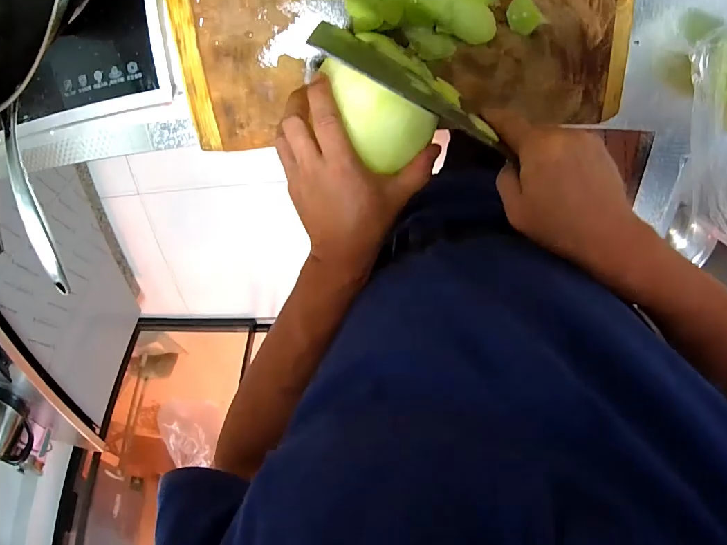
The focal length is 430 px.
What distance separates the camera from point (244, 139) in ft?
1.45

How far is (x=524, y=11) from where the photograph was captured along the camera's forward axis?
338mm

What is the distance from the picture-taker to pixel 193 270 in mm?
1846

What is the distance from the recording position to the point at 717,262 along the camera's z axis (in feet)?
2.43

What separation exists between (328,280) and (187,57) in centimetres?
27.3

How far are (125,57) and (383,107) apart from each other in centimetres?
33.2

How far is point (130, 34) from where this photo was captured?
1.232ft

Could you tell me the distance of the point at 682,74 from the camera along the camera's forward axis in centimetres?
41.5

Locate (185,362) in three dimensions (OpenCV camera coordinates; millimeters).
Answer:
(-957, 494, 2104)

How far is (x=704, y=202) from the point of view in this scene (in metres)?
0.38

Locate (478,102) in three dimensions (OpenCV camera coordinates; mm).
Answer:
(119, -178, 411)

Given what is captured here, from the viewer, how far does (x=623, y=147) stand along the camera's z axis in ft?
2.02

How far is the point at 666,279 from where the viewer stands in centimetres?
23.9

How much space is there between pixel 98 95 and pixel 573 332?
0.56 m

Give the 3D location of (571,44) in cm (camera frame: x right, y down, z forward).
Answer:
(21.3, -23.7, 35.8)

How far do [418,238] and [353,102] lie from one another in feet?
0.42
